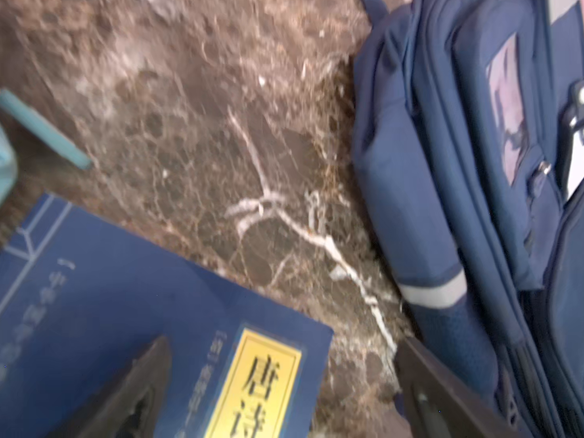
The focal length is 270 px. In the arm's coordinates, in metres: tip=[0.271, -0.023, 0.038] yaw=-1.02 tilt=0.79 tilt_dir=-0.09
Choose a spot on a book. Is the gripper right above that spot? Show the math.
Book: pixel (115, 291)
Spot straight below the gripper: (248, 333)
Error right in the image ≈ -0.050 m
Error up in the image ≈ 0.020 m
Image right, in the arm's axes = (cos(yaw), sin(yaw)) = (cos(-1.02), sin(-1.02)) = (0.523, -0.852)
Image up, in the arm's axes = (-sin(yaw), cos(yaw)) = (0.852, 0.523)
Move = error right * image right + error up * image up = -0.050 * (0.523, -0.852) + 0.020 * (0.852, 0.523) = (-0.009, 0.053) m
New position = tip + move = (0.271, -0.023) + (-0.009, 0.053) = (0.262, 0.030) m
Distance to move = sqrt((-0.009)^2 + 0.053^2) = 0.054 m
Lined up (within 0.02 m)? 0.054 >= 0.02, so no
